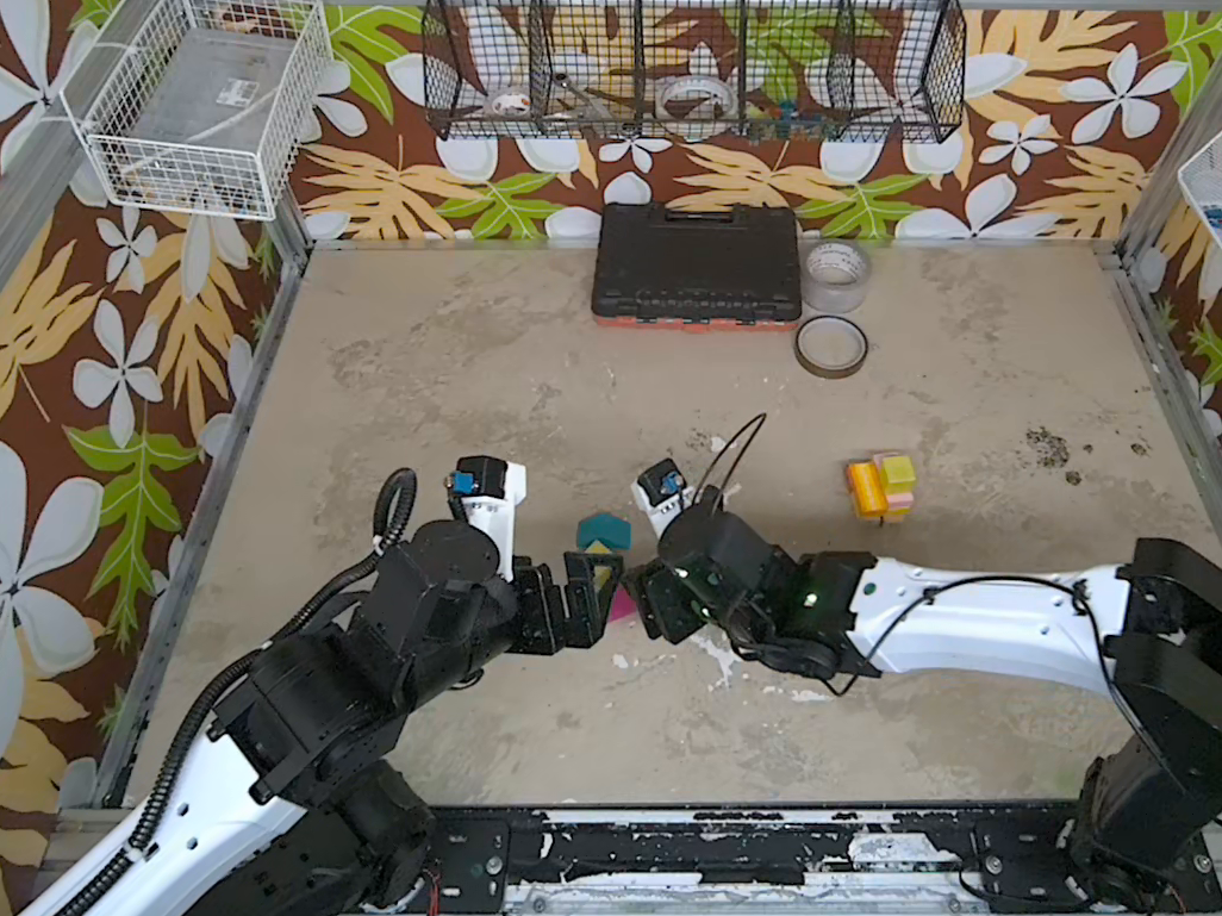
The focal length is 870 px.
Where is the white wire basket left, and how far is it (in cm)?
(199, 98), 87.1 cm
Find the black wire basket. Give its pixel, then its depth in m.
(567, 44), 0.990 m
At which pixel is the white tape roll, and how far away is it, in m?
(691, 95), 1.003 m
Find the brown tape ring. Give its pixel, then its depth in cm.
(827, 347), 110.6 cm
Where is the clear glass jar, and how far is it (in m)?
(834, 273), 1.187 m
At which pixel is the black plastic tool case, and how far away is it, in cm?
(653, 265), 115.5 cm
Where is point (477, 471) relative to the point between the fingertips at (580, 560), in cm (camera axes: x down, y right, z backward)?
-8.8, -6.8, 8.6
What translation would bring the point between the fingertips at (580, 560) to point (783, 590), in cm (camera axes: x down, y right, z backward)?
0.0, 15.8, 8.4
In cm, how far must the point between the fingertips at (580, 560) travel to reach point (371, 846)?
25.1
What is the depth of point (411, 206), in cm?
121.3
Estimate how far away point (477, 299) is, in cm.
117.2
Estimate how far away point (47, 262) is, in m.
0.762
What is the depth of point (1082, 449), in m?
1.027
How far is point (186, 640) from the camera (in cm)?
89.0
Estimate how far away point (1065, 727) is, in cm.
83.4
